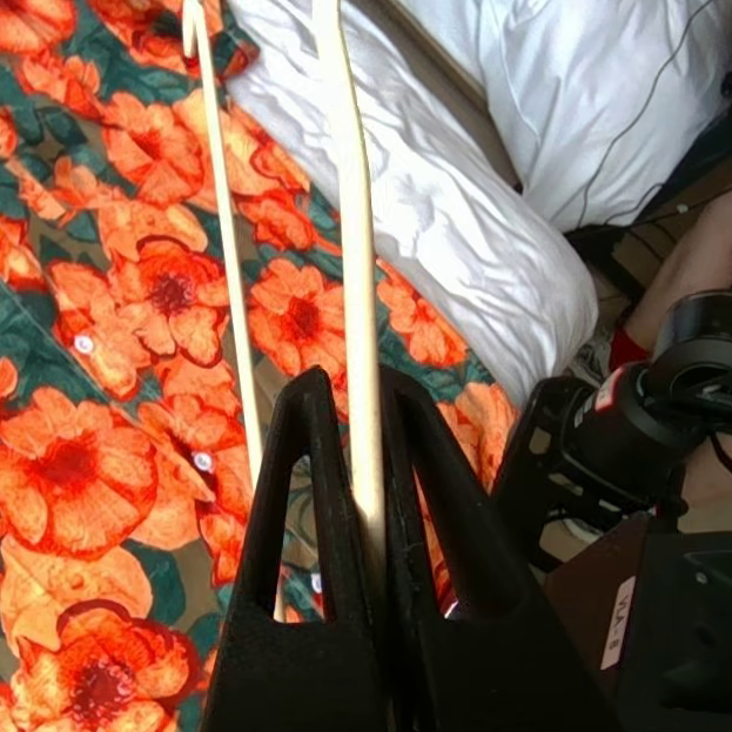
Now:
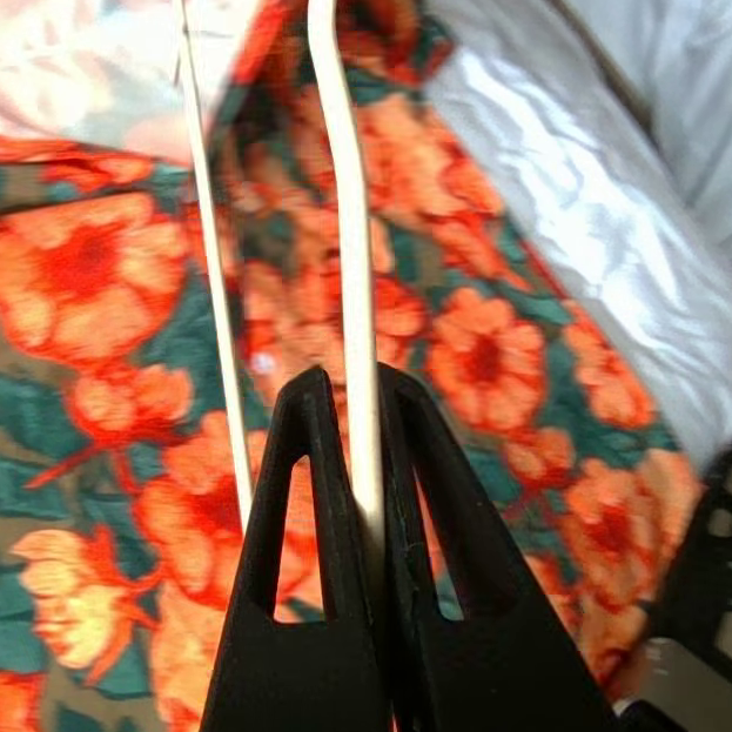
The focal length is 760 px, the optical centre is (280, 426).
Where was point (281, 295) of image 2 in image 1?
[95, 285]
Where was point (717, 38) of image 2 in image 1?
[530, 18]
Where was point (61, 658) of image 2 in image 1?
out of view
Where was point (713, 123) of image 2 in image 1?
[538, 97]
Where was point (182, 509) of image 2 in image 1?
[17, 472]
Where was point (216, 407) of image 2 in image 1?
[42, 383]
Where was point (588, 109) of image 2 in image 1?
[389, 92]
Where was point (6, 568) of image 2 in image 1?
out of view
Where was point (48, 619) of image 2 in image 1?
out of view
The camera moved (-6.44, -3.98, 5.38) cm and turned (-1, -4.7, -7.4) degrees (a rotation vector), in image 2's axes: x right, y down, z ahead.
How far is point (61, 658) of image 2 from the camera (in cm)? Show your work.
Same point in image 1: out of view, so can't triangulate
Depth ≈ 33.5 cm
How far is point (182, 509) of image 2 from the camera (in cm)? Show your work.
Same point in image 1: (17, 472)
Lens distortion: small
Without the rotation = (17, 472) rotated by (1, 4.7, 7.4) degrees = (82, 428)
Shift in x = 82 - 182 = -100 px
Pixels from centre = 82 - 280 = -198 px
Depth = (focal length × move right - pixels from centre × move ahead) / shift = (760 × (-6.44) - (-198) × 5.38) / (-100) = (-4894.4 - (-1065.24)) / (-100) = -3829.16 / (-100) = 38.3 cm
